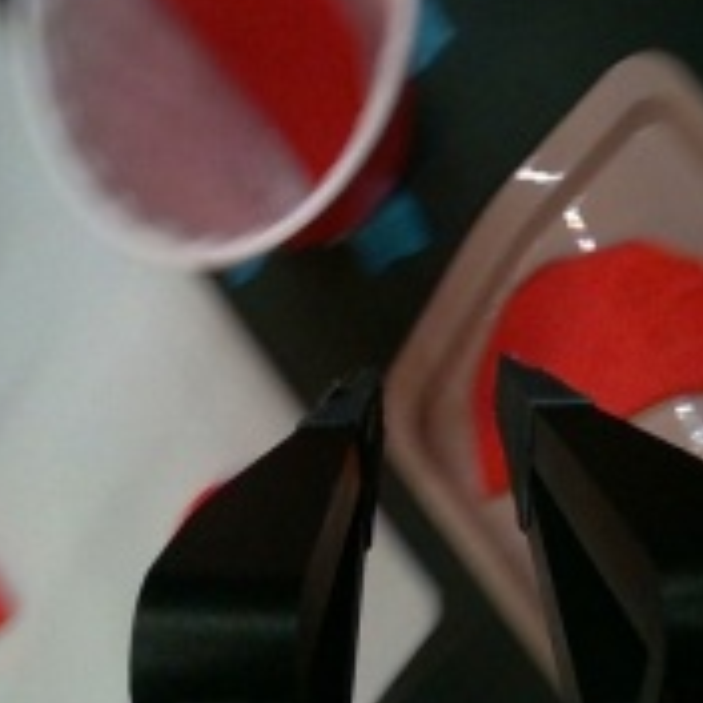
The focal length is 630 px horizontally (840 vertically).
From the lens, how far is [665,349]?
0.221 meters

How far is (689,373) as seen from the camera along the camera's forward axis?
0.218 m

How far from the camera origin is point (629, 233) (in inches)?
8.81

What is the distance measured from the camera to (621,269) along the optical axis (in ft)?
0.739

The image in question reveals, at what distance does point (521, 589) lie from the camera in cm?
22.9

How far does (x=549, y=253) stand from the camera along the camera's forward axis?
233 millimetres

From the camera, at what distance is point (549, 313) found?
233 millimetres

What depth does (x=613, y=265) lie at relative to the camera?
0.226 meters

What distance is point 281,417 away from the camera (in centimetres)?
25.7
